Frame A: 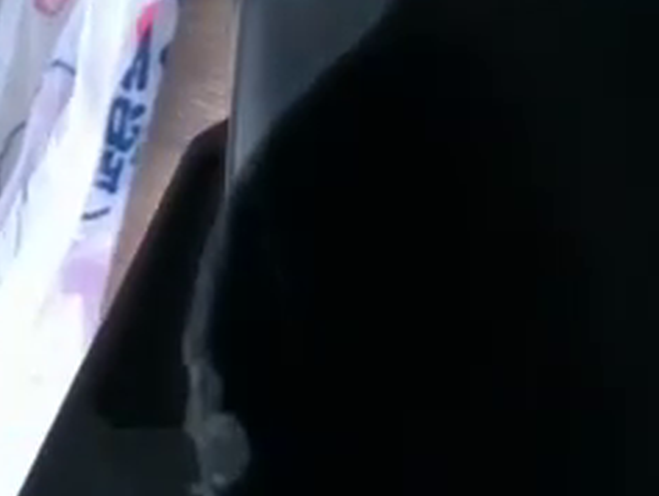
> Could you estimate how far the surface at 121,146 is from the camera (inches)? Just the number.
10.7
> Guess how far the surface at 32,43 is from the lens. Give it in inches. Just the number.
12.0
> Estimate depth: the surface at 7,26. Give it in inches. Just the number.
12.3
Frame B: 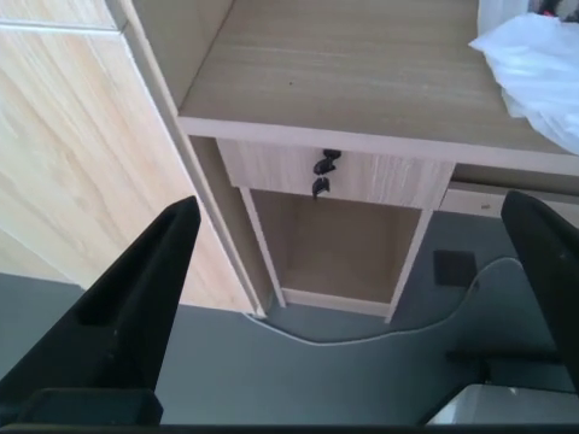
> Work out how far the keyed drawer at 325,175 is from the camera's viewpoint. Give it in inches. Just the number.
19.5
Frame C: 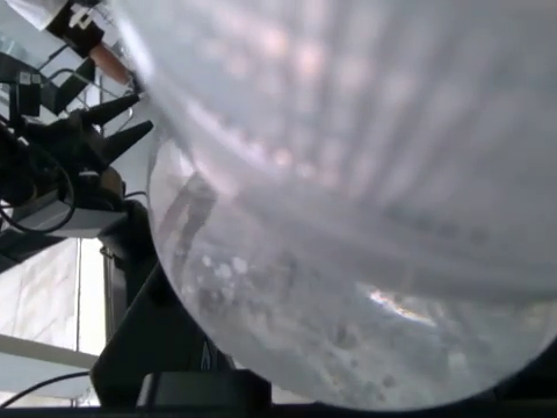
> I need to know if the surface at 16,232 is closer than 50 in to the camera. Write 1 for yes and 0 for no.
1
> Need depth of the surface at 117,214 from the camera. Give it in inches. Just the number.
20.9
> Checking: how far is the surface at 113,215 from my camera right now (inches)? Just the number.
20.7
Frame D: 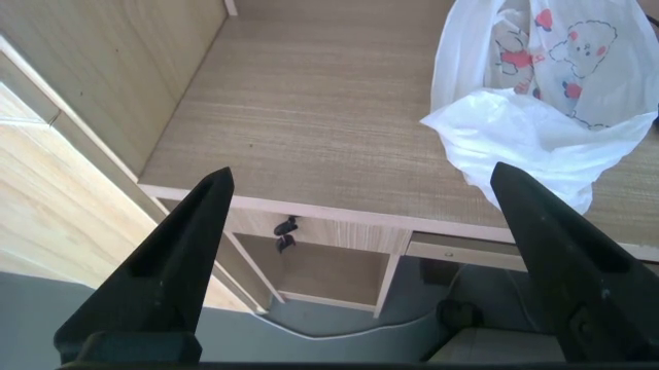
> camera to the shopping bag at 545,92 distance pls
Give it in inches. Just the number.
15.0
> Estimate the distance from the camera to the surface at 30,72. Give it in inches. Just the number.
9.8
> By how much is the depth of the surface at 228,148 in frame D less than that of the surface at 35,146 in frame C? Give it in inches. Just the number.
3.0
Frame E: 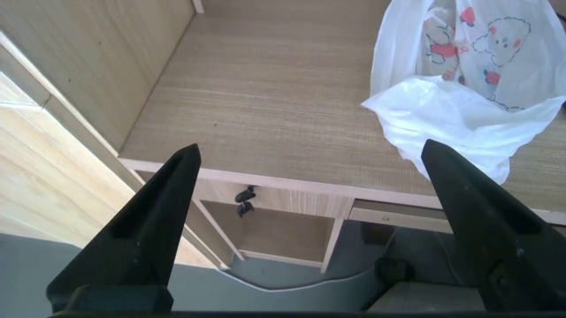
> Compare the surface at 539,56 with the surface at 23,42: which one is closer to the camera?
surface at 23,42
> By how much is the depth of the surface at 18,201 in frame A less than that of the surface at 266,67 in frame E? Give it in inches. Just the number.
5.7
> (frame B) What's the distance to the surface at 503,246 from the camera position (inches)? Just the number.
41.7
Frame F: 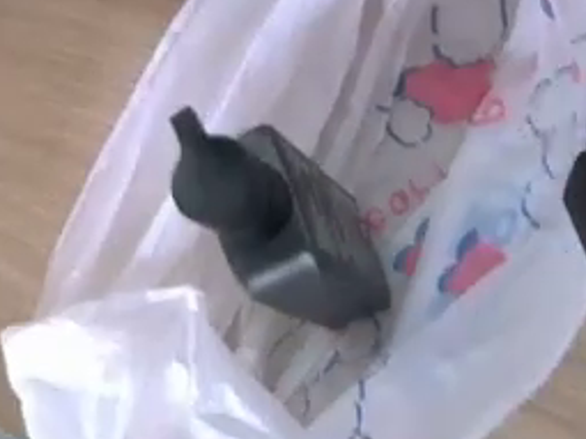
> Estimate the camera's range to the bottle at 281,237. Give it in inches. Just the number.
11.0
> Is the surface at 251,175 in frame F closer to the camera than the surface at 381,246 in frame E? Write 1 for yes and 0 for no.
1
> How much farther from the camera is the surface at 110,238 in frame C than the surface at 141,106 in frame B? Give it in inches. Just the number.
5.2
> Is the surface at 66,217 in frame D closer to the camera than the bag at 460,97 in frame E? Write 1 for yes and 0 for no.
0
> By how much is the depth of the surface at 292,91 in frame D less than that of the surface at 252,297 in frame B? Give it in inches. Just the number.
17.7
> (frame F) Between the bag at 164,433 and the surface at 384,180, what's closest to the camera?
bag at 164,433
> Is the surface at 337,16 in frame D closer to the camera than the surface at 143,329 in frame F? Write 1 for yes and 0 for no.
0
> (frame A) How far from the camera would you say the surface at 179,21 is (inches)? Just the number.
10.7
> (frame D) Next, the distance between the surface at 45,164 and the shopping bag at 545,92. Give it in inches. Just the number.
21.3
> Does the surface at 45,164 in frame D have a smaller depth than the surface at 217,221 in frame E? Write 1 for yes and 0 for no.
1
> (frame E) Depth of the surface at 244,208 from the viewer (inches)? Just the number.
16.2
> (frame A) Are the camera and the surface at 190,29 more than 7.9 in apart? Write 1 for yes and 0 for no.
1
